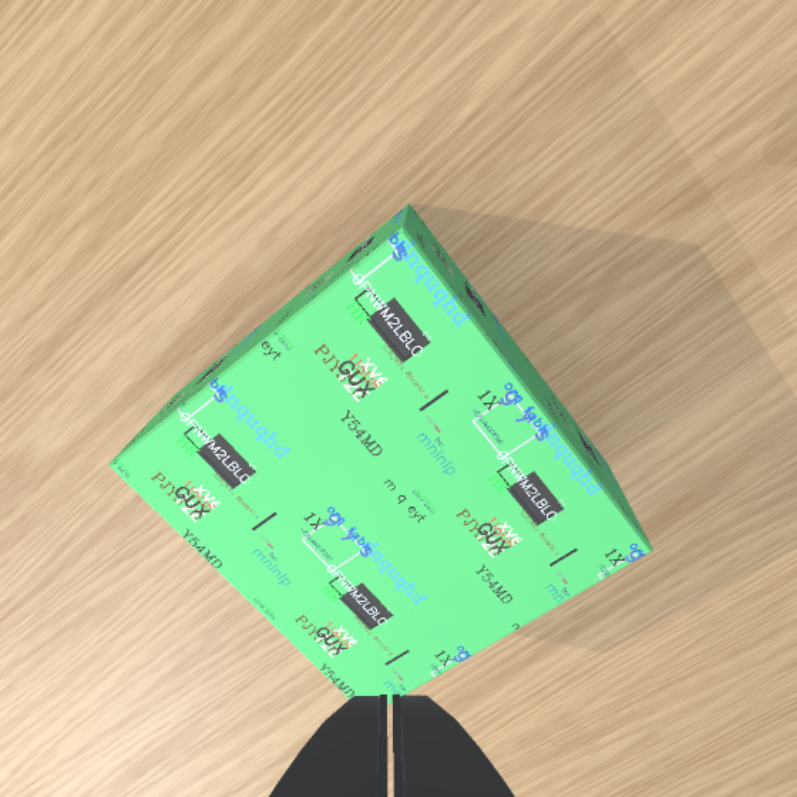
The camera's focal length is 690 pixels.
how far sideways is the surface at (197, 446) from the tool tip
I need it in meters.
Left by 0.048 meters
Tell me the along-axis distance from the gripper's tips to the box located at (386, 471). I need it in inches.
1.7 inches
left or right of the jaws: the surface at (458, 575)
Right
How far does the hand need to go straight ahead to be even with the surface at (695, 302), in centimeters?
7.9 centimeters
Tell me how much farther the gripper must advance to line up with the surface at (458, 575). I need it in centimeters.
5.0 centimeters
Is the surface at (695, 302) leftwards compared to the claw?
No
